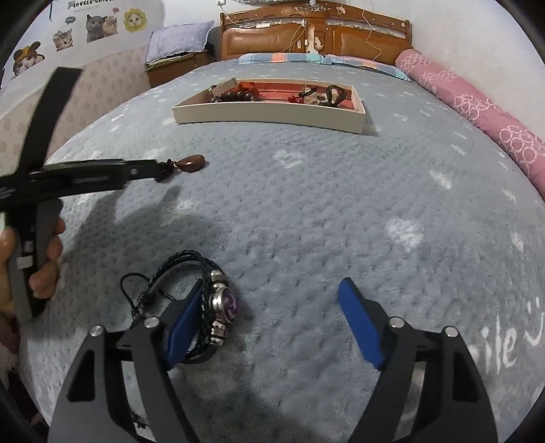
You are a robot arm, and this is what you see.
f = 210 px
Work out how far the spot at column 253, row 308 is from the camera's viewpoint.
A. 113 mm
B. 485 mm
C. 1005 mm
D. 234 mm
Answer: A
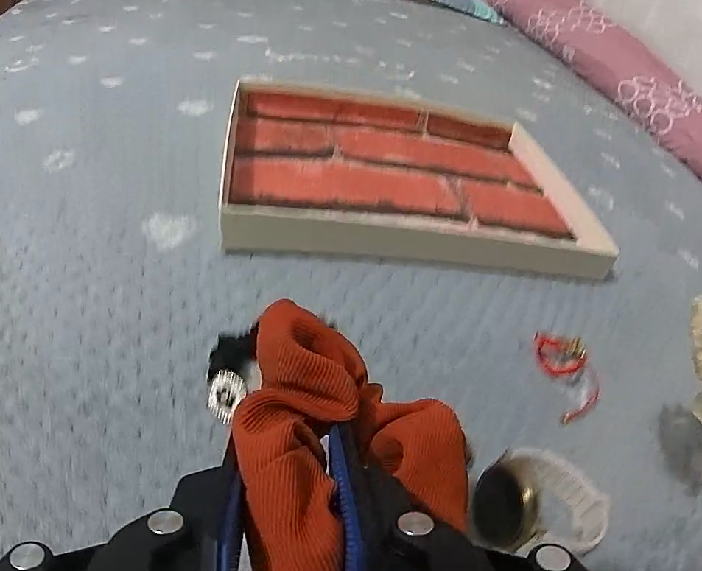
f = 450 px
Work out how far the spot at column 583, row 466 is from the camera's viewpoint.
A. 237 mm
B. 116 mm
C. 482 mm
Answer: A
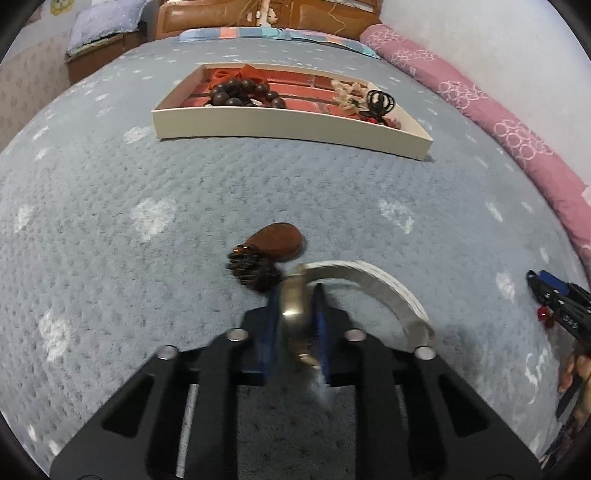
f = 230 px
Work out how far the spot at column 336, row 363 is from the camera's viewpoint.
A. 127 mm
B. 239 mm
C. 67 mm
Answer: C
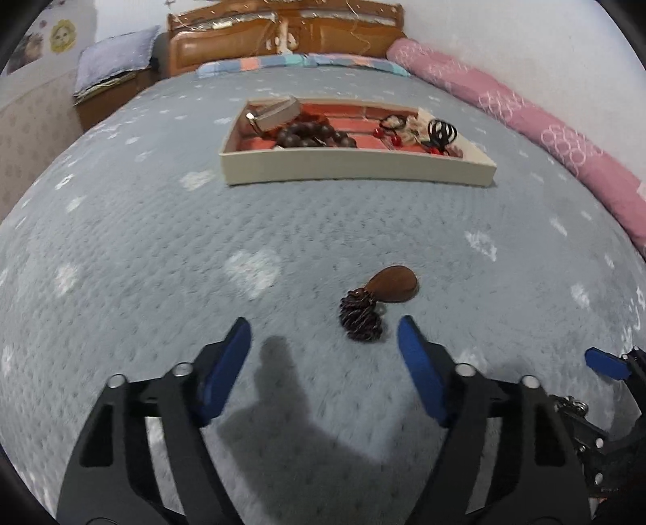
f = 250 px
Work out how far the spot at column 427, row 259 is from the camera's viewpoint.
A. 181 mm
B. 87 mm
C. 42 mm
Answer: A
